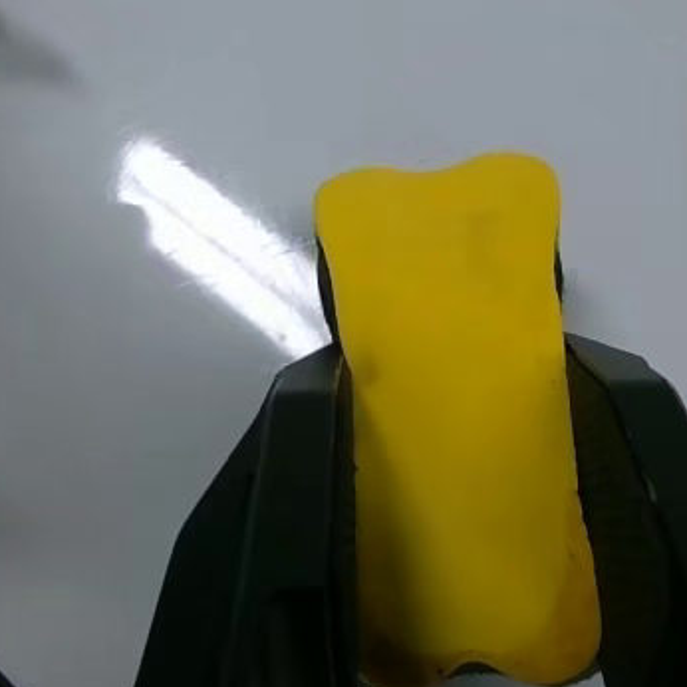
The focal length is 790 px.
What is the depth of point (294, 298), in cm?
13.5
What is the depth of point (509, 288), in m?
0.100
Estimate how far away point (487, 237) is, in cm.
10.3
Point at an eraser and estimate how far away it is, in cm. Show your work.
Location: (455, 402)
Edge pixels: (433, 171), (481, 667)
Size in the image = sqrt((481 - 433)^2 + (667 - 171)^2) = 498 px
Physical size ≈ 6.2 cm
Distance from the camera = focal length * physical size / size in the image = 790 * 6.2 / 498 = 9.8 cm
